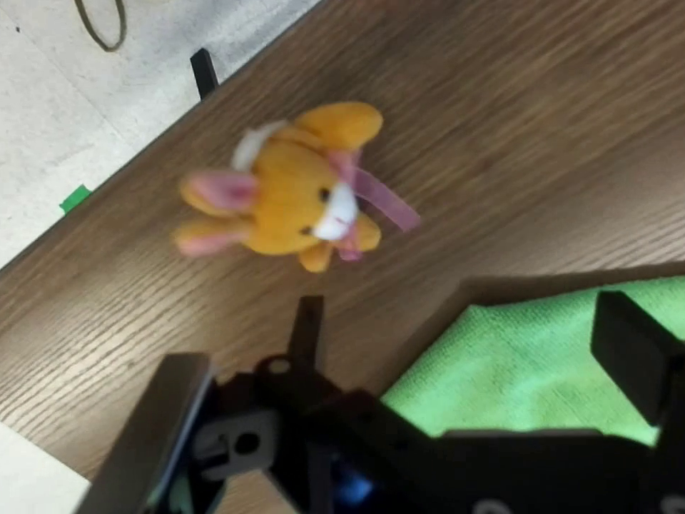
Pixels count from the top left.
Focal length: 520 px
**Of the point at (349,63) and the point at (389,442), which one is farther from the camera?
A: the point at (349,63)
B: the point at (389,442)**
A

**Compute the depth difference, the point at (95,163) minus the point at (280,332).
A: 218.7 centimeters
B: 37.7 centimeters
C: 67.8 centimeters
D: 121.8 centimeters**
C

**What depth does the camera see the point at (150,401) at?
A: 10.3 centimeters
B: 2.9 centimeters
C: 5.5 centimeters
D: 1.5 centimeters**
A

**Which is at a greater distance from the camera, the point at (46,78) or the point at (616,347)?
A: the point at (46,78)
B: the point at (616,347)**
A

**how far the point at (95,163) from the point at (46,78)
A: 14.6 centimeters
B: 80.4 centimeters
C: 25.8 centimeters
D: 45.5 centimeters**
A

